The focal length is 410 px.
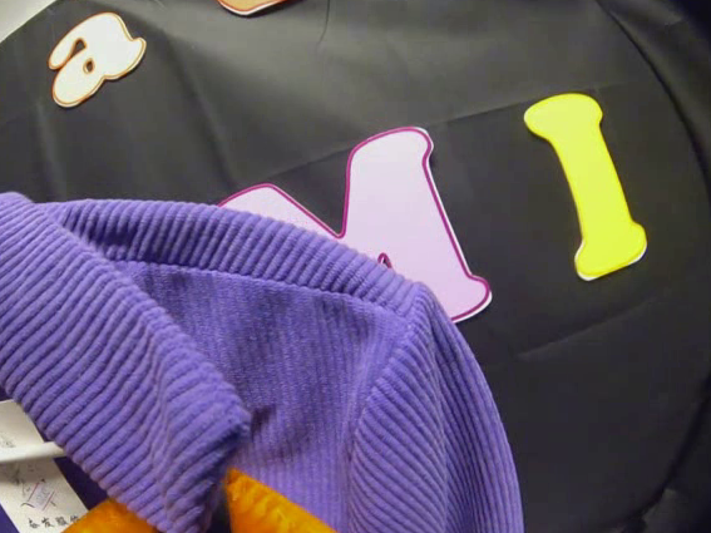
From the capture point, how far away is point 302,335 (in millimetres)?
108

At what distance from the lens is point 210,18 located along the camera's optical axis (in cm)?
54.4

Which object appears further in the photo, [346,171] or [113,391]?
[346,171]

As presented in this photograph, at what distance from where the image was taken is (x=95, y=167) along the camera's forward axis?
1.780 ft

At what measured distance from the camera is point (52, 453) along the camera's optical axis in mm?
97

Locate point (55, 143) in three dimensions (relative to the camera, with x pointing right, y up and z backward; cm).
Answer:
(-51.4, 27.2, -54.4)

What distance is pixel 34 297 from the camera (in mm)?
72

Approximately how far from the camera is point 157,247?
10.2 centimetres

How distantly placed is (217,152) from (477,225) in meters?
0.381

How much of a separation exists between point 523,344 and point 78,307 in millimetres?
550

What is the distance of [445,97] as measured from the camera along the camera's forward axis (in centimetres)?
53.3

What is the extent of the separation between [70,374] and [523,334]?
0.547 meters

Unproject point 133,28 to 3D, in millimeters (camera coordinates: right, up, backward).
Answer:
(-352, 526, -546)

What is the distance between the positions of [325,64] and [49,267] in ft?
1.889

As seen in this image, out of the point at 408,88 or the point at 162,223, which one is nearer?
the point at 162,223

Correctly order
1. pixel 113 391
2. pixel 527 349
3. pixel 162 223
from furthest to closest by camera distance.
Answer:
pixel 527 349, pixel 162 223, pixel 113 391

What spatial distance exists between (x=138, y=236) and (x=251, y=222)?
0.109 feet

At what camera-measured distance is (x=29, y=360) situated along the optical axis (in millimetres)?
68

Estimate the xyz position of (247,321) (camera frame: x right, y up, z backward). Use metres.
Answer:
(-0.029, -0.017, -0.104)

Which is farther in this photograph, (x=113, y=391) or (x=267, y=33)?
(x=267, y=33)

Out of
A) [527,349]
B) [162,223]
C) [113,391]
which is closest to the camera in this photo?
[113,391]

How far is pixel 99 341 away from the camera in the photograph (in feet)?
0.253
